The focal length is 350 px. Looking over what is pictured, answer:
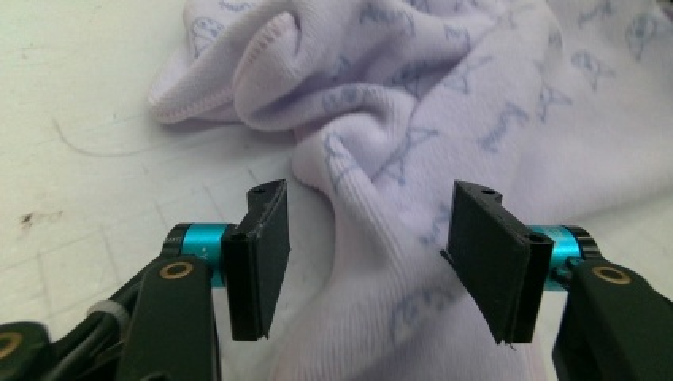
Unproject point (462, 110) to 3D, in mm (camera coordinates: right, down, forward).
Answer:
(51, -33, 140)

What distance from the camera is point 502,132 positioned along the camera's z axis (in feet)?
0.443

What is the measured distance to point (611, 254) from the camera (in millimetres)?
144

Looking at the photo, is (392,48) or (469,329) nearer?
(469,329)

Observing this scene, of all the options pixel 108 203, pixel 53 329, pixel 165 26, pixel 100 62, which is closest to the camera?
pixel 53 329

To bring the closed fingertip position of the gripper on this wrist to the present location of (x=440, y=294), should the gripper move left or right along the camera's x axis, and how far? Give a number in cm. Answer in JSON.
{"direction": "right", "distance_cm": 1.8}

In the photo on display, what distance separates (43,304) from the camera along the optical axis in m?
0.108

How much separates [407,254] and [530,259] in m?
0.032

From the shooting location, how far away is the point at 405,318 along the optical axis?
0.088 m

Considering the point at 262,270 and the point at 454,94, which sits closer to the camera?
the point at 262,270

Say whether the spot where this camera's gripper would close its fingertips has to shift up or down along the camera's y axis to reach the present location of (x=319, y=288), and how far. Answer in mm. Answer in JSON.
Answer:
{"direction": "down", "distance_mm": 28}

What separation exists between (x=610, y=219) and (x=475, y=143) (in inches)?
3.51

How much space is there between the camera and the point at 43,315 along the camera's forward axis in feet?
0.348

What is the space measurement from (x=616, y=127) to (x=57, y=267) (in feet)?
0.816

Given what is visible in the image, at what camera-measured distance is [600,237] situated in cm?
15.1

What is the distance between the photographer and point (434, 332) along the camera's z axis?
9.1cm

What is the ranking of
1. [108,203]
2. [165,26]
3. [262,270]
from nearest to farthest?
[262,270]
[108,203]
[165,26]

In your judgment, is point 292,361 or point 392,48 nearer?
point 292,361

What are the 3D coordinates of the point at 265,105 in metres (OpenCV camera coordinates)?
(-0.026, -0.032, 0.128)

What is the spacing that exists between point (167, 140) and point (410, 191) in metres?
0.113

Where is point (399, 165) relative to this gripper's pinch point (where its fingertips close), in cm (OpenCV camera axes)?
(1.3, -1.6, 1.1)

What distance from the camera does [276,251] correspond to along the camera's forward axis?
8.5 centimetres

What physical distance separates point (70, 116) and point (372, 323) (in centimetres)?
16.6

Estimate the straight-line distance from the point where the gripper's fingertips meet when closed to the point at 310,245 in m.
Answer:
0.031

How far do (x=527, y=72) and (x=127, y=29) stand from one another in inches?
8.91

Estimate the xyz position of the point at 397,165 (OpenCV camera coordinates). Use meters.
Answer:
(0.022, -0.009, 0.125)

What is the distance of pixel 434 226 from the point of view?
0.347 ft
